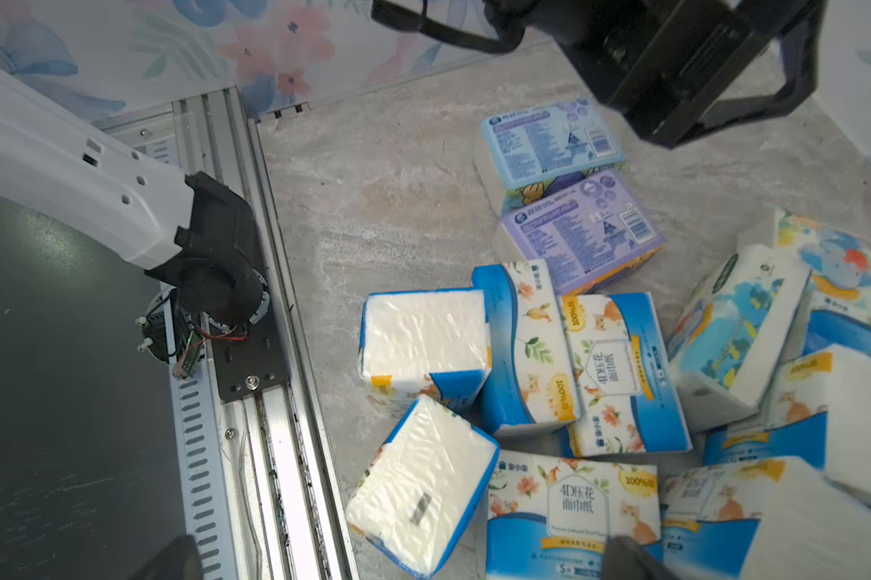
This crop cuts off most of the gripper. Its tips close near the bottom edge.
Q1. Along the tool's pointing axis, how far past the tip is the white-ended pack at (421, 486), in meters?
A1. 0.125 meters

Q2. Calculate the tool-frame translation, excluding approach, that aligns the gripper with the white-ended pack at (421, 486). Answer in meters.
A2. 0.005 meters right; 0.110 meters down

